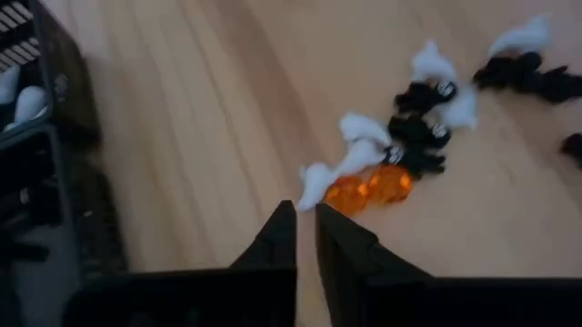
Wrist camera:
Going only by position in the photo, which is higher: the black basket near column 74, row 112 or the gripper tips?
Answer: In the photo, the black basket near column 74, row 112 appears higher than the gripper tips.
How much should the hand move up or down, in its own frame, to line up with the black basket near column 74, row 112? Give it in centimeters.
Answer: Shift 2.5 cm up.
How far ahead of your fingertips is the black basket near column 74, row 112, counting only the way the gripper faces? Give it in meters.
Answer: 0.084 m along the approach axis.
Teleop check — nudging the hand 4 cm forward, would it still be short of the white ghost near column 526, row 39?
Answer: Yes.
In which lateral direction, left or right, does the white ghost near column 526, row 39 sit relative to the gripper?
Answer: It's right for the white ghost near column 526, row 39.
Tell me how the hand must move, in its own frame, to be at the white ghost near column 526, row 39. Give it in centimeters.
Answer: Go 12.8 cm to the right, 6.7 cm up and 9.2 cm forward.
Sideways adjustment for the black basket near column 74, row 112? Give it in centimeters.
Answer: About 14.6 cm to the left, I think.
